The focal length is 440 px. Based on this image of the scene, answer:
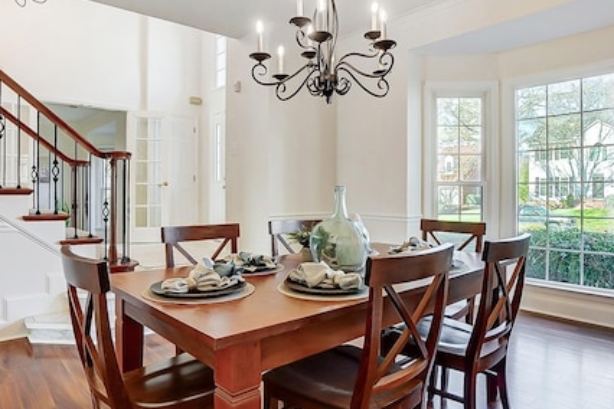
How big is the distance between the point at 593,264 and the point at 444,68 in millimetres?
2185

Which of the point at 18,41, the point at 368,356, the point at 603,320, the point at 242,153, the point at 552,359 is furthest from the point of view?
the point at 18,41

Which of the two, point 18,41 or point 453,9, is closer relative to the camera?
point 453,9

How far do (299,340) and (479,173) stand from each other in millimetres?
3394

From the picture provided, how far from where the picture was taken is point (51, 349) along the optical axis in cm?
317

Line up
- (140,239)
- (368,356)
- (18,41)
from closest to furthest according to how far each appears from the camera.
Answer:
(368,356), (18,41), (140,239)

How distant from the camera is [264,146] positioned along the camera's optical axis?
4.28 m

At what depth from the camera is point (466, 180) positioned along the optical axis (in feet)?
13.9

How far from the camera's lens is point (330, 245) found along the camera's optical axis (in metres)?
1.92

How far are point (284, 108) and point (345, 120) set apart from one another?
671 mm

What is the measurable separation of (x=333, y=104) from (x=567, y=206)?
2.43m

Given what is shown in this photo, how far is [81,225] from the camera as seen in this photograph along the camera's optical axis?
23.4 ft

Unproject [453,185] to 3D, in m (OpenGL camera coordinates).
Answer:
(1.44, 0.19, -4.25)

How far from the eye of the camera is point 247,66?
4.43 m

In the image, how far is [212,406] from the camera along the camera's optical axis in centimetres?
145

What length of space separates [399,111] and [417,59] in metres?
0.53

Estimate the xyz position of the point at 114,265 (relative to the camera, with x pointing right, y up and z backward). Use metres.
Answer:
(-1.64, -0.52, -3.76)

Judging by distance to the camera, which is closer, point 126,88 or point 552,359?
point 552,359

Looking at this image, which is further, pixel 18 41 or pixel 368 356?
pixel 18 41

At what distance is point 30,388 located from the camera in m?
2.55

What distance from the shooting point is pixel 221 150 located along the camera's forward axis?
6904 millimetres

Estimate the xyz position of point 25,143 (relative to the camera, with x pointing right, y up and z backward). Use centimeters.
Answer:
(-378, 83, -593)

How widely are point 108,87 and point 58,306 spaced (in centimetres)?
376
